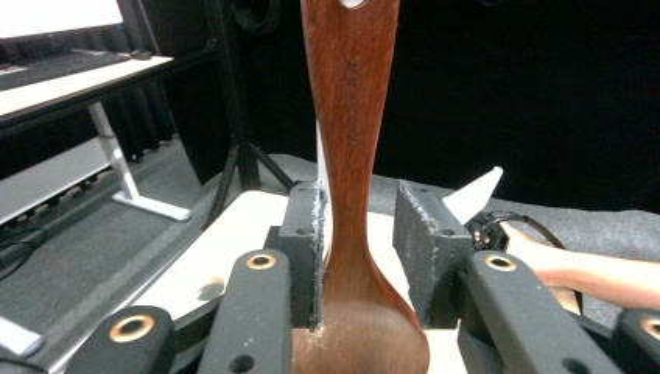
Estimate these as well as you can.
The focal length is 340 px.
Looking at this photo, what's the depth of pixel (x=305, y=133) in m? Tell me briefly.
Around 1.66 m.
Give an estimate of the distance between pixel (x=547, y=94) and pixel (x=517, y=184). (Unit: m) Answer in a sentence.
That's roughly 0.40 m.
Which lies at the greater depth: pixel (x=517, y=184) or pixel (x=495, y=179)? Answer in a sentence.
Pixel (x=517, y=184) lies farther out.
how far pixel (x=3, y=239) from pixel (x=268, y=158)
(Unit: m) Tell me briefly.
Roughly 1.30 m in a straight line.
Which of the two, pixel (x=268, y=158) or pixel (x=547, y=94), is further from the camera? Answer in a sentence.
Pixel (x=268, y=158) is more distant.
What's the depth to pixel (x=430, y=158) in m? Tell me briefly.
Looks like 1.45 m.
